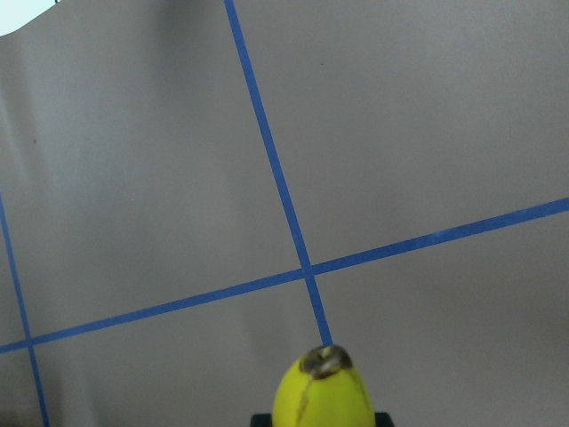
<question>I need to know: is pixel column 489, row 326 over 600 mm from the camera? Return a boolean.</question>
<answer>false</answer>
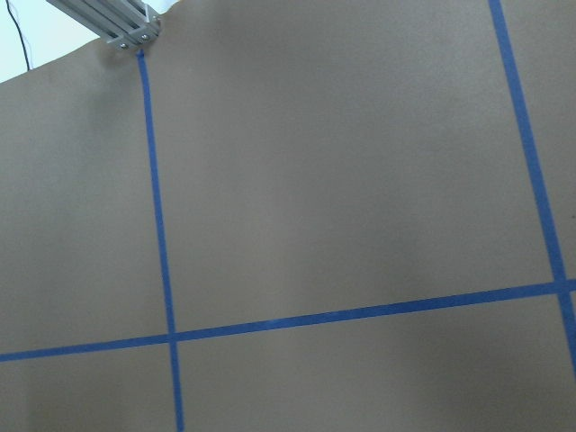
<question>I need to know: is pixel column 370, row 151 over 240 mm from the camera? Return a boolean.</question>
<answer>true</answer>
